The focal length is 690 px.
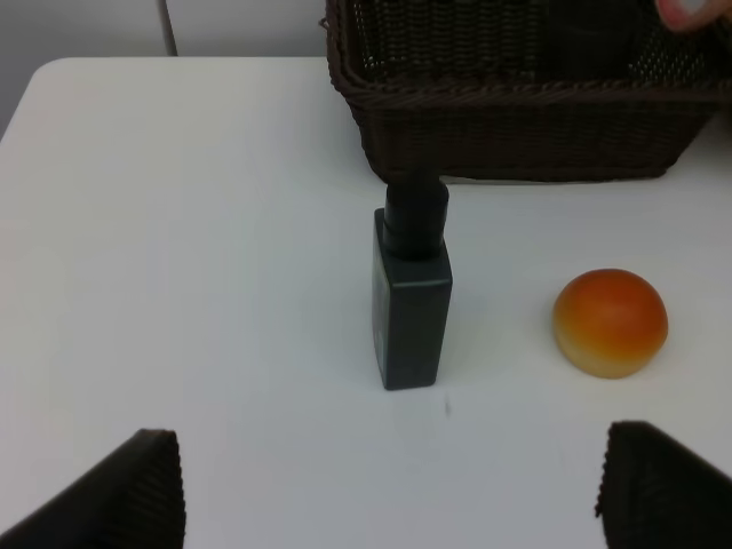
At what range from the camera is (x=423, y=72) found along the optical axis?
62.9 cm

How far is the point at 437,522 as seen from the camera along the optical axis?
37.6 centimetres

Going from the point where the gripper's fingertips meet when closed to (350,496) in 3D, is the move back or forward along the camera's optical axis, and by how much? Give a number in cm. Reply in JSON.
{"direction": "forward", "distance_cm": 26.0}

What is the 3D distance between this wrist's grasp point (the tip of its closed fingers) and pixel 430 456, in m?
0.288

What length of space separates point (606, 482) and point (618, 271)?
0.345 meters

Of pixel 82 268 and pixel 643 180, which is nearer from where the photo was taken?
pixel 82 268

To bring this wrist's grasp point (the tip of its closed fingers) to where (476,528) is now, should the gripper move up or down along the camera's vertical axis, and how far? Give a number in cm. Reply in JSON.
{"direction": "down", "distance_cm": 10.4}

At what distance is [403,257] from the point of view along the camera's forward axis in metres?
0.358

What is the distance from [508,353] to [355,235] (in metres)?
0.143

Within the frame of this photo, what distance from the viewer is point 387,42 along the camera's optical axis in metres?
0.612

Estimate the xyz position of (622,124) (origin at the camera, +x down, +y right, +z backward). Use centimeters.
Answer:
(-10.8, 17.4, -48.6)

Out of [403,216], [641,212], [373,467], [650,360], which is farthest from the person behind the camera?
[641,212]

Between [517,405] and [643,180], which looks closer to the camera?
[517,405]

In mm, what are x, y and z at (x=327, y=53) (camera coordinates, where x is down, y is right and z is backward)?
(-158, -31, -486)

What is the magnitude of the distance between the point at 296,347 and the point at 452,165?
185 millimetres

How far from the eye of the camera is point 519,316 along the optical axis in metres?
0.466

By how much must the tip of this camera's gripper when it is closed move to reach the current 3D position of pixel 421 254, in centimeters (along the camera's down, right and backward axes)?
(-4.3, 2.2, -23.3)

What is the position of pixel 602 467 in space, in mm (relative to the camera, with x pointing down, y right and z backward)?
(108, 131, -400)

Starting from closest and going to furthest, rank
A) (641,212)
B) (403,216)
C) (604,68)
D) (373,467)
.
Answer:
1. (403,216)
2. (373,467)
3. (641,212)
4. (604,68)

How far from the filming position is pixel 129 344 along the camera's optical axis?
1.451 ft

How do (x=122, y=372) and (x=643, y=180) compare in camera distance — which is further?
(x=643, y=180)

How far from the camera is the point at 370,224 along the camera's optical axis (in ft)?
1.694

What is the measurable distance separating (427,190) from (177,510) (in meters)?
0.247

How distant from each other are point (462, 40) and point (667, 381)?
1.123ft

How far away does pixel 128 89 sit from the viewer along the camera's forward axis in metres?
0.608

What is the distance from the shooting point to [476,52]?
621 millimetres

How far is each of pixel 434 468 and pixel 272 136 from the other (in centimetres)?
31.2
